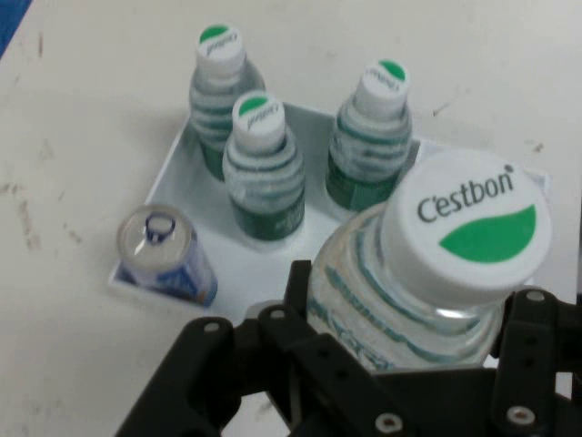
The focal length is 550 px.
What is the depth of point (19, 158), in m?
0.535
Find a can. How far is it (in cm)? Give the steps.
Position in the image: (162, 255)
Edge pixels: (131, 275), (200, 245)
Apparent span = √((200 − 131)² + (275 − 245)²) = 75 px
Physical span ≈ 4.9 cm
Distance from the camera = focal length × physical span / apparent span = 550 × 4.9 / 75 = 35.9 cm
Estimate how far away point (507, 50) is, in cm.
60.1
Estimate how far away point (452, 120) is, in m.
0.563
